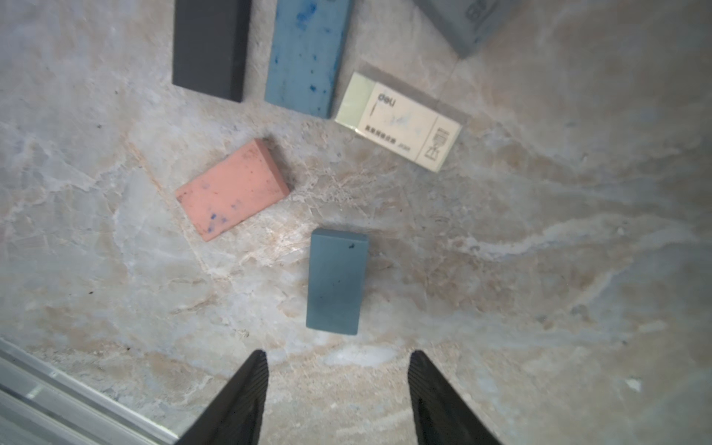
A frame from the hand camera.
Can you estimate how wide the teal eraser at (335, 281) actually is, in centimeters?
roughly 2.5 centimeters

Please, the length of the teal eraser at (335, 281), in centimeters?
roughly 4.6 centimeters

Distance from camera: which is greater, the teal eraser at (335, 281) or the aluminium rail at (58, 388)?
the aluminium rail

